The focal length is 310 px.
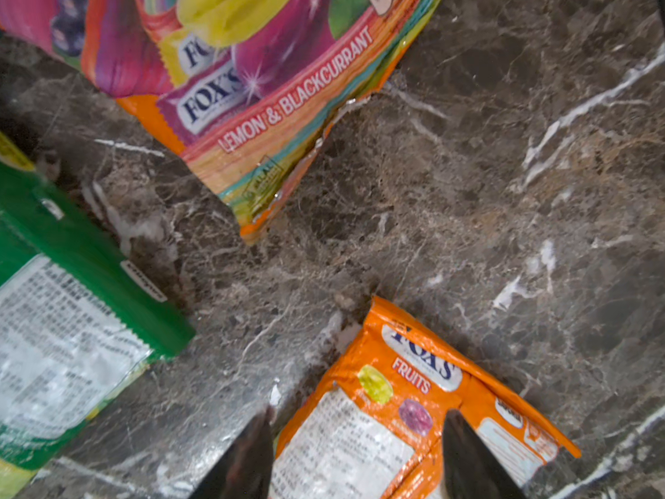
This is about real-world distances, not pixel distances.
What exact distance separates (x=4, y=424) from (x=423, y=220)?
0.202 meters

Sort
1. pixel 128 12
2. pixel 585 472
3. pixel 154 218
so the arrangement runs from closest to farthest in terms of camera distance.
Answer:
pixel 128 12, pixel 154 218, pixel 585 472

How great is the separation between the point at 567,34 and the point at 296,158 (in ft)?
0.486

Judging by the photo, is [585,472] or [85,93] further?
[585,472]

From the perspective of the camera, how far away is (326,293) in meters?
0.159

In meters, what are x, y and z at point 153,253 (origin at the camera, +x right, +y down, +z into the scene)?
(-0.085, 0.002, 0.155)

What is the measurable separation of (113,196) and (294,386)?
0.405ft

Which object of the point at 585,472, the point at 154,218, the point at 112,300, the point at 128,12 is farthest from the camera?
the point at 585,472

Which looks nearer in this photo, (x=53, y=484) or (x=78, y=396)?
(x=78, y=396)

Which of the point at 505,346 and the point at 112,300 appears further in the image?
the point at 505,346

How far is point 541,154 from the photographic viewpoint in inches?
5.93

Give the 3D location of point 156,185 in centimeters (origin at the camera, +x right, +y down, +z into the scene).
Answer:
(-8.1, -2.8, 15.1)

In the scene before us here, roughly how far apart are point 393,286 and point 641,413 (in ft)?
0.566

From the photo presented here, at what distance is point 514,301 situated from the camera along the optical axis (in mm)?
160

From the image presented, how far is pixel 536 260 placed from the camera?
15.7 cm

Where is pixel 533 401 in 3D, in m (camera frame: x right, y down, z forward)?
(0.117, 0.083, 0.167)

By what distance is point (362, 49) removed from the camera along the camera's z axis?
0.371 feet

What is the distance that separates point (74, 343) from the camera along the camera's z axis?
5.34 inches

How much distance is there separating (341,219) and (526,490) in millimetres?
190

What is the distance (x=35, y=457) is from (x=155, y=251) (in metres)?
0.100

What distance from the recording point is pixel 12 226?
0.126 metres

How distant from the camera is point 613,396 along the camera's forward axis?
0.167 metres

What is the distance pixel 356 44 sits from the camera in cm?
11.2
